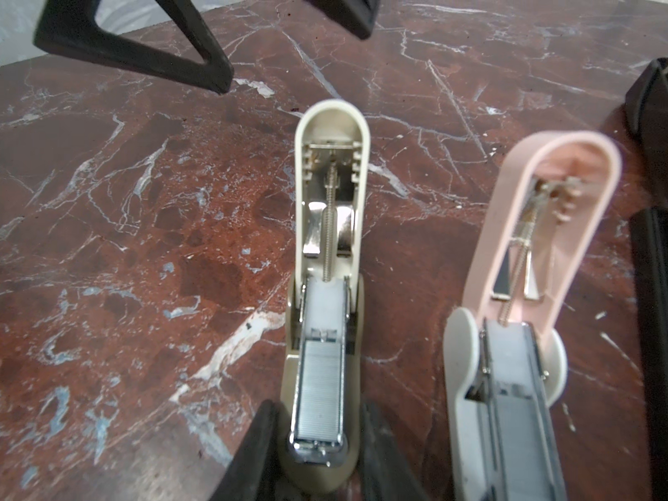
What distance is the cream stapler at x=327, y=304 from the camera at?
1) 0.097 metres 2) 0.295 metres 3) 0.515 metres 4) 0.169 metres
1
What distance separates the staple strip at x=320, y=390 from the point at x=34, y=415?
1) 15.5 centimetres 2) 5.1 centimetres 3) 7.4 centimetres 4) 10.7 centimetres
4
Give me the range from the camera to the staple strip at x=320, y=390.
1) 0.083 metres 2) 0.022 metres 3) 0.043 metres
1
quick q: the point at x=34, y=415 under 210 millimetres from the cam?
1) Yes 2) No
1
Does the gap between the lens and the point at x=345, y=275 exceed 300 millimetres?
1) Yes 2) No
2
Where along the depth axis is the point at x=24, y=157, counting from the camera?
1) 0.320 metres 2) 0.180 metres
2
